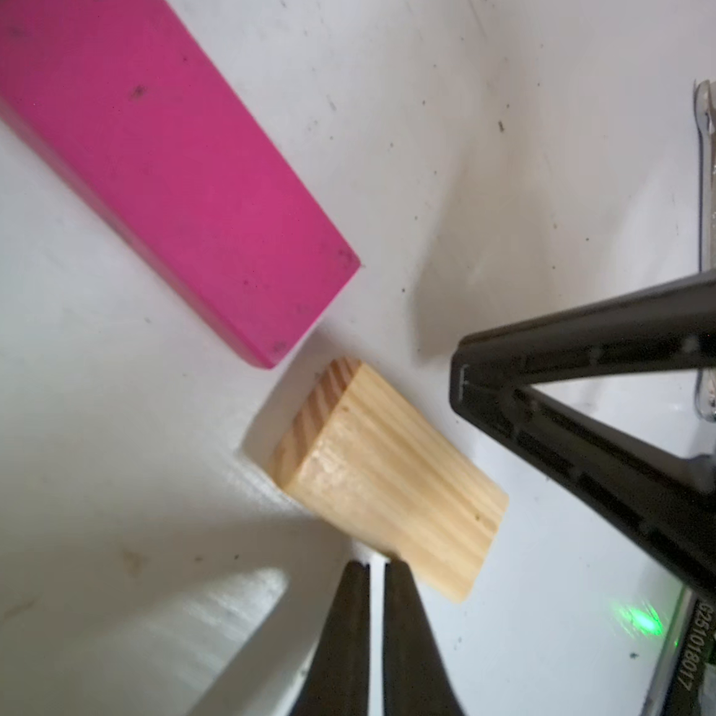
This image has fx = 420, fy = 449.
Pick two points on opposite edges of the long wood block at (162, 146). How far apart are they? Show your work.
Physical size: about 3.0 cm
Edges: (94, 207), (230, 87)
Size in the image = sqrt((230 - 94)^2 + (207 - 87)^2) = 181 px
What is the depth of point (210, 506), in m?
0.08
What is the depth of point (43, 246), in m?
0.07
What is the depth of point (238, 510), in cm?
8.6
